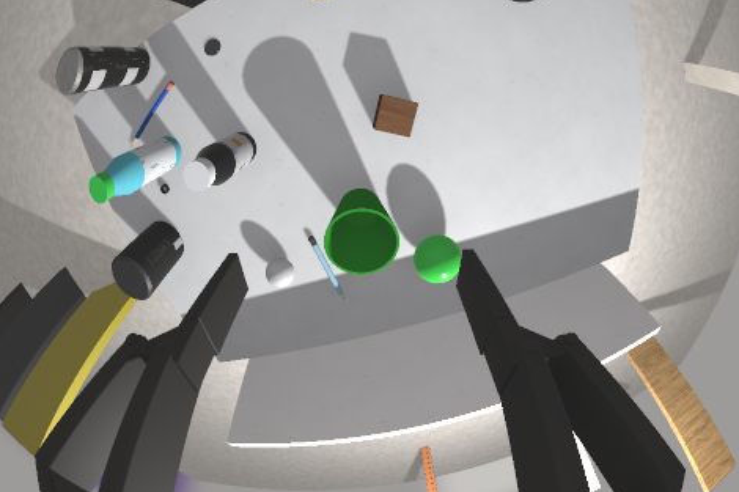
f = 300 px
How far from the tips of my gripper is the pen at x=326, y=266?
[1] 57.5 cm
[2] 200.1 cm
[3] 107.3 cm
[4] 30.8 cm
4
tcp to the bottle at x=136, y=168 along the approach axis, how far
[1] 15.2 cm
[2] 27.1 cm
1
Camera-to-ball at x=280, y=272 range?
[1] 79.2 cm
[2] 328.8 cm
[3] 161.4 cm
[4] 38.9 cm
4
